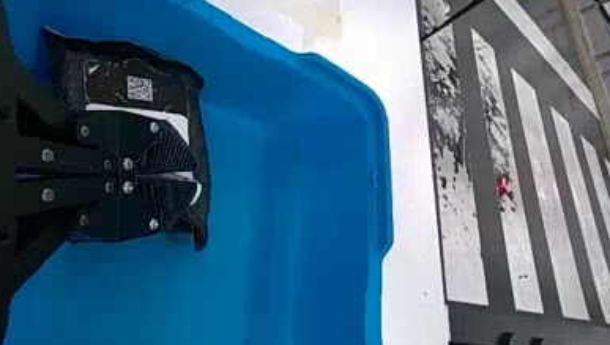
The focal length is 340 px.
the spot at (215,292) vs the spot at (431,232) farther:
The spot at (431,232)
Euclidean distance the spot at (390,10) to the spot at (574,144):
448 centimetres
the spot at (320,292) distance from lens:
23 centimetres
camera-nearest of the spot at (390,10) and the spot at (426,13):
The spot at (390,10)
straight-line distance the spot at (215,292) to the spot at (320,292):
7 centimetres
